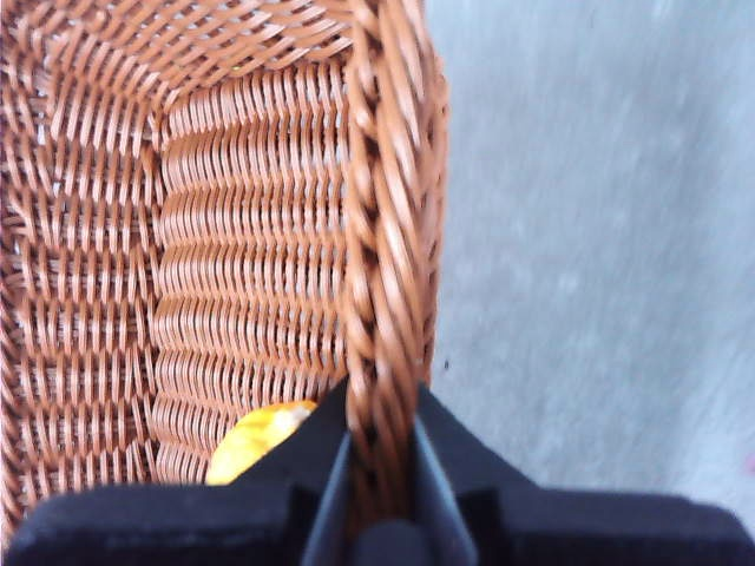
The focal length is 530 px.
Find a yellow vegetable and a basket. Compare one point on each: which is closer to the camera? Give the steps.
Yellow vegetable: at (268, 425), depth ≈ 17.3 cm
Basket: at (224, 168), depth ≈ 22.3 cm
Depths: 17.3 < 22.3
Answer: yellow vegetable
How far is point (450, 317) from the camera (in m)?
0.325
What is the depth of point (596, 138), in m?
0.325
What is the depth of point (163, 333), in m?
0.241
